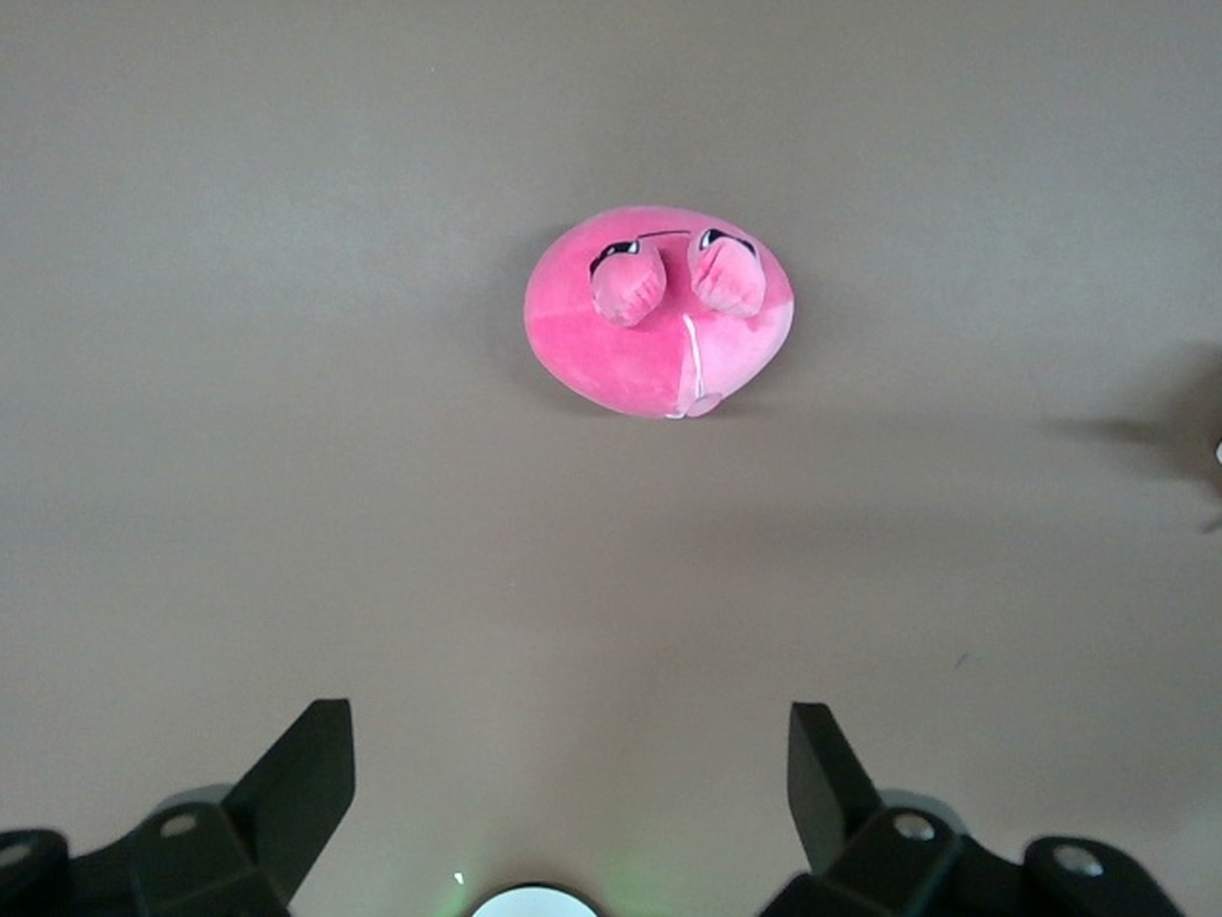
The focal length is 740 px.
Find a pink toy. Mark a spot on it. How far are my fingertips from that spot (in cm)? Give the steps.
Where the fingertips would meet: pixel (570, 746), depth: about 16.4 cm
Pink toy: pixel (659, 312), depth: about 47.8 cm
Ahead = object depth - fingertip depth = 47.8 - 16.4 = 31.4 cm
Right of the fingertips: about 3.8 cm
Down from the fingertips: about -16.2 cm
Distance = sqrt(ahead^2 + right^2 + down^2) = sqrt(31.4^2 + 3.8^2 + (-16.2)^2) = 35.5 cm
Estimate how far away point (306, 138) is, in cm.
57.7
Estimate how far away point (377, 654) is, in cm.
66.1
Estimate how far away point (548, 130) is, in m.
0.578
